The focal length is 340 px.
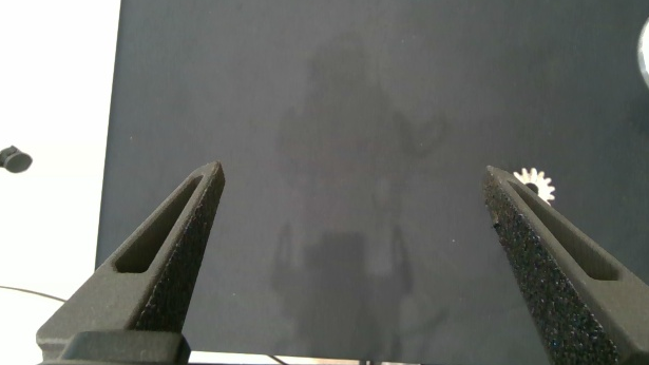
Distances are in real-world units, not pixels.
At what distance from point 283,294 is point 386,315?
0.100 meters

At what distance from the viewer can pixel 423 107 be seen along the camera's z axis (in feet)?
1.129

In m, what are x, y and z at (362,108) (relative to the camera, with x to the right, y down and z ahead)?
(0.039, -0.075, 0.348)

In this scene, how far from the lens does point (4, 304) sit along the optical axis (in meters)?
0.342

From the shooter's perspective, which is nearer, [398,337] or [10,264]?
[398,337]

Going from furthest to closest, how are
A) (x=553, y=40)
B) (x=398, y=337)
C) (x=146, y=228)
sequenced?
(x=553, y=40) > (x=398, y=337) > (x=146, y=228)

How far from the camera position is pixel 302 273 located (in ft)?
1.084

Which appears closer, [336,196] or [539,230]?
[539,230]

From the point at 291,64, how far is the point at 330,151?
0.101 m

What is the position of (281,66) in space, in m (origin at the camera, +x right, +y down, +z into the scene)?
(-0.045, -0.121, 0.358)

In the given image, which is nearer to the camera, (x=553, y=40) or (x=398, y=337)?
(x=398, y=337)

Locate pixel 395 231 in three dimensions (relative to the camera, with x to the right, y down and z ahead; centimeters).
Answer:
(6.8, 4.7, 33.1)

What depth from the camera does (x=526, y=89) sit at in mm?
341

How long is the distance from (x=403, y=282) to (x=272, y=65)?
255 mm

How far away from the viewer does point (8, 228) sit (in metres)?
0.352

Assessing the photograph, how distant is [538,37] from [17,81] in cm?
55.7

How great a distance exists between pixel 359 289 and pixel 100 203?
276mm

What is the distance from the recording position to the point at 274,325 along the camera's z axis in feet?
1.068

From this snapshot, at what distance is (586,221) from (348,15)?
31.1 cm

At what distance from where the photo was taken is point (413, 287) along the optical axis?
32.3cm

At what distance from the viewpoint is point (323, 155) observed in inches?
13.54

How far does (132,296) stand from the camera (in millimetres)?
69

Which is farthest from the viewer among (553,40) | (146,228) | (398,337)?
(553,40)
